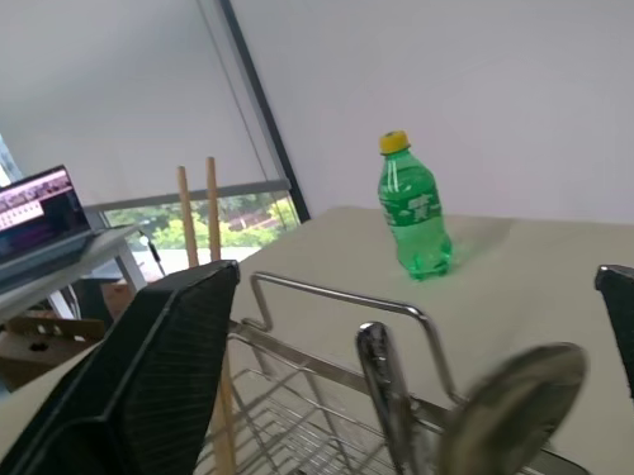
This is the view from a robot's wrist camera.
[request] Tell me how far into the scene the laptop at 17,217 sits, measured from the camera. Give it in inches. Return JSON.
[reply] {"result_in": 57.5}
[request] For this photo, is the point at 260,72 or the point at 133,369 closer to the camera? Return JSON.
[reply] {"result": "point at 133,369"}
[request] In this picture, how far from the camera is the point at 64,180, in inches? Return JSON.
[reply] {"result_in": 58.5}
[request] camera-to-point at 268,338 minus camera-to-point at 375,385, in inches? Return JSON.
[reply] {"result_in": 4.4}
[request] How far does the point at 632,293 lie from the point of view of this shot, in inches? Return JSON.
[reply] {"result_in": 3.4}
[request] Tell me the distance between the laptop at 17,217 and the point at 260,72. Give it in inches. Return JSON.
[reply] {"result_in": 35.1}
